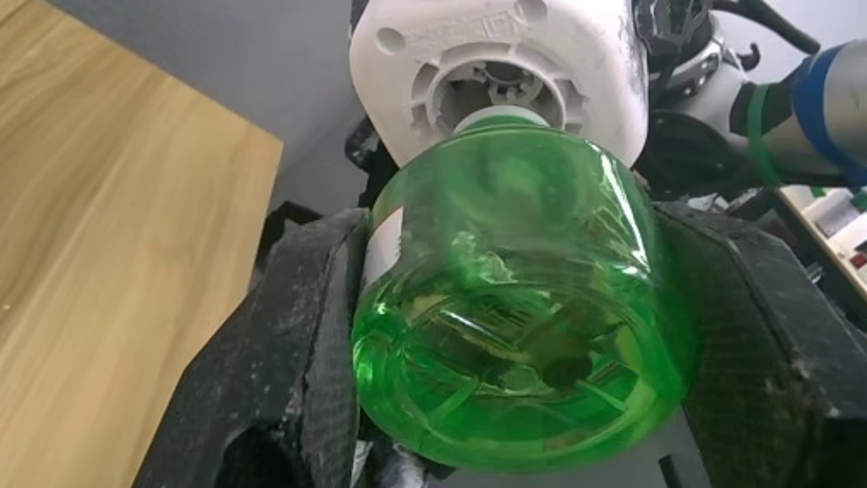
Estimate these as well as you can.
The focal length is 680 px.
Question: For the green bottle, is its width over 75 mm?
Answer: no

